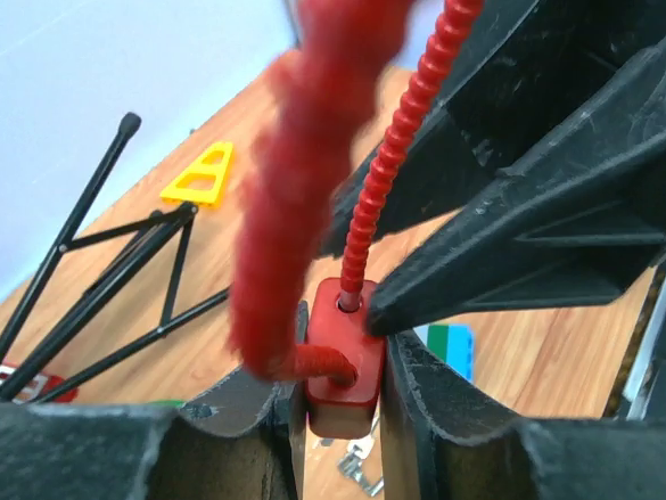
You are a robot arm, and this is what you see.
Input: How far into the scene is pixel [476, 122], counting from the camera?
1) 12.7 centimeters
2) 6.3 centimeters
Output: 1)
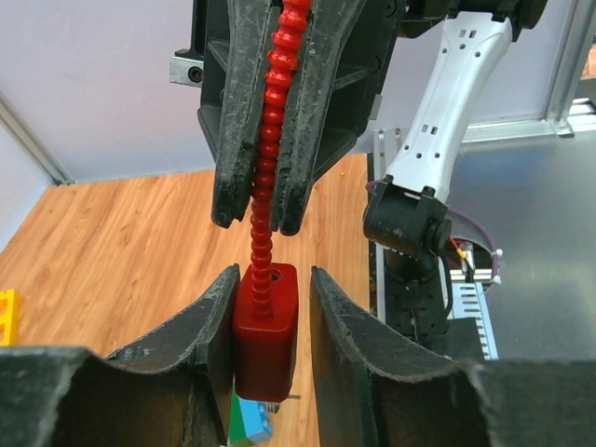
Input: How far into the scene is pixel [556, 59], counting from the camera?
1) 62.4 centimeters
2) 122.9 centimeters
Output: 1)
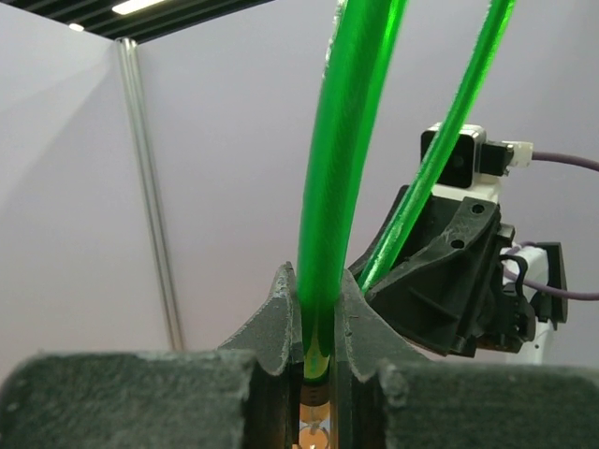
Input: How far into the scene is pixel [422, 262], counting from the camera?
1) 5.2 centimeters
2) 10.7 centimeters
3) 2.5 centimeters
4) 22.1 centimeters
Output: 4)
